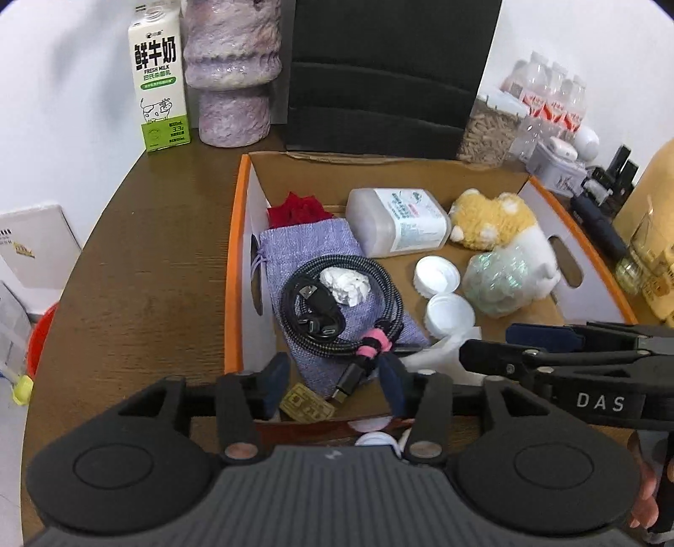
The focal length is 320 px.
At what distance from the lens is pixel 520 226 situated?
0.28 m

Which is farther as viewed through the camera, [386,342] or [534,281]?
[534,281]

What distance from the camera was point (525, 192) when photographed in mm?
325

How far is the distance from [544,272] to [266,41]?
16.07 inches

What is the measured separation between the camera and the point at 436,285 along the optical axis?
256 mm

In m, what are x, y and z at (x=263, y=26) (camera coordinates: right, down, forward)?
(-0.087, -0.308, 0.279)

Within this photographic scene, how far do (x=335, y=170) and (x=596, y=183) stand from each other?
0.64 metres

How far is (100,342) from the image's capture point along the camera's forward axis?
0.20m

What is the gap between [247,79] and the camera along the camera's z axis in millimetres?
320

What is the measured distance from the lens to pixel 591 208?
399mm

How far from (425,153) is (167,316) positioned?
403mm

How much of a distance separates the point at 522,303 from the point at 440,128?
11.32 inches

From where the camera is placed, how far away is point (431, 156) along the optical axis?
434 millimetres

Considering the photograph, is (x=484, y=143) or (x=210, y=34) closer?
(x=210, y=34)

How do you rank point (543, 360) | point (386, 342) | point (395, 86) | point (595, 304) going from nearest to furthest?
1. point (543, 360)
2. point (386, 342)
3. point (595, 304)
4. point (395, 86)

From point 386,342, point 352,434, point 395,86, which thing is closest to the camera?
point 352,434

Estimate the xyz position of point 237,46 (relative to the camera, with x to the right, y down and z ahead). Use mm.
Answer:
(-115, -278, 280)

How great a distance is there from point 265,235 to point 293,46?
0.26 m

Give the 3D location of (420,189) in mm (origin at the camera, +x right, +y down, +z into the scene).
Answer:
(88, -95, 306)

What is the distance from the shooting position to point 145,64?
285 mm

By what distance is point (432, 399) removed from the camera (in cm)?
8.3

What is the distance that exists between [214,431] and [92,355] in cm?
12.6
